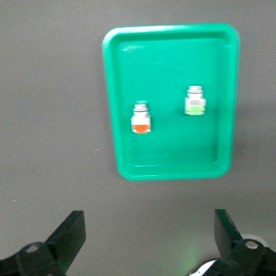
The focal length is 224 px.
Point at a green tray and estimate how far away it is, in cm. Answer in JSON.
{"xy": [168, 40], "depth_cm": 45.0}
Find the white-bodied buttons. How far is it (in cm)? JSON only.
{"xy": [141, 118], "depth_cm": 47.9}
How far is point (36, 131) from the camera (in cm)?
51.7
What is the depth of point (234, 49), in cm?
43.1
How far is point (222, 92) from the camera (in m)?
0.479
